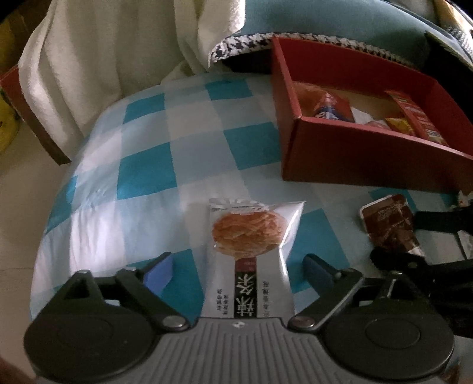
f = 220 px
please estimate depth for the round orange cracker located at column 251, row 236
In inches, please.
5.5
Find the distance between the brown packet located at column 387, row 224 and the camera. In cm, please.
15.0
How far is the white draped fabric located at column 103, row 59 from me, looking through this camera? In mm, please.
216
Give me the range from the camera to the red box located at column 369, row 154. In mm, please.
150
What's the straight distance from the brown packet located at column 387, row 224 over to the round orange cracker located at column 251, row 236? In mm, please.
115
